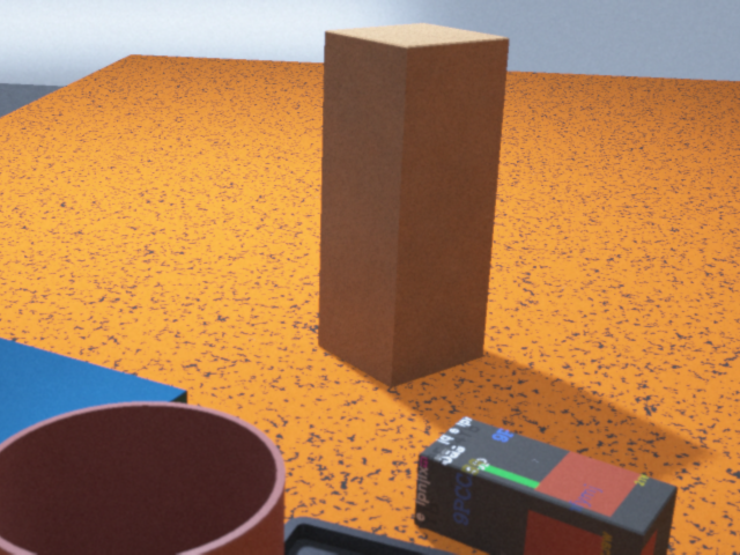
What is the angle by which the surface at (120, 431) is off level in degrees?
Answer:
90
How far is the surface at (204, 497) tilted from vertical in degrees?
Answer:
2
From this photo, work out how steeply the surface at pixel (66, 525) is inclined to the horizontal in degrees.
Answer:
88
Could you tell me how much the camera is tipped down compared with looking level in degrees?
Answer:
21
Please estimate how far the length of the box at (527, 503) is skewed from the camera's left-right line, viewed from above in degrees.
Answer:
33
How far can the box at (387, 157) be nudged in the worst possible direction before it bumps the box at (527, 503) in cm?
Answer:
10.4
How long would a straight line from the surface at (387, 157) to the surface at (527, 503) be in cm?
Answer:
20.9
